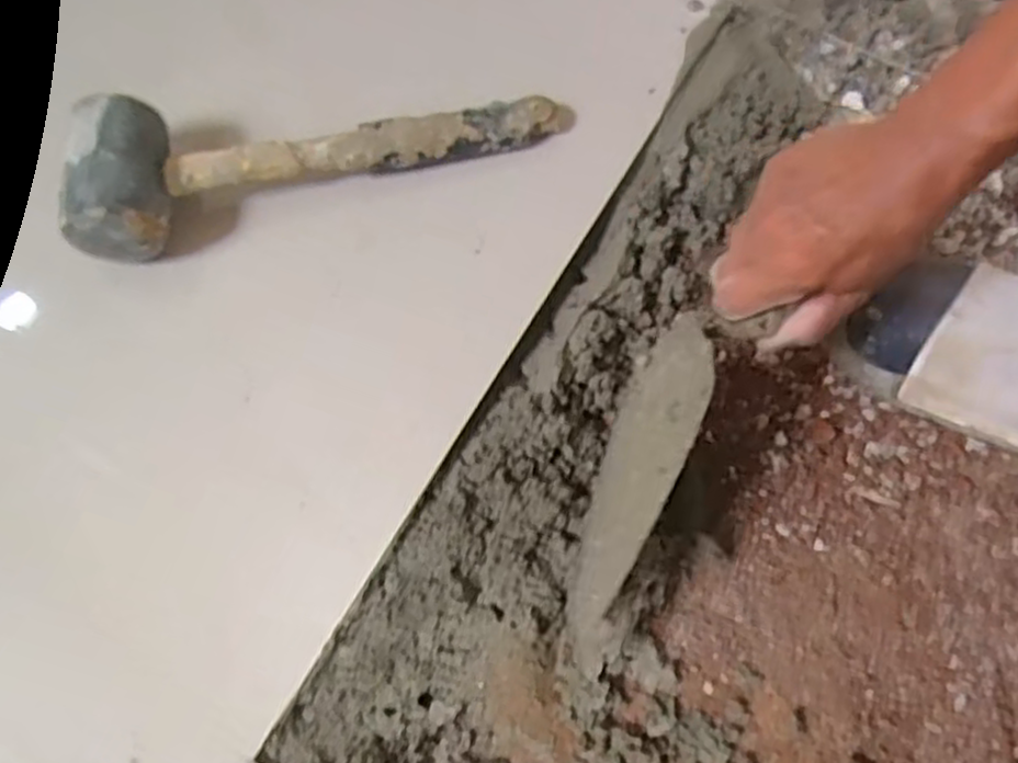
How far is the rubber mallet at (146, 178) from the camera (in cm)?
49.8
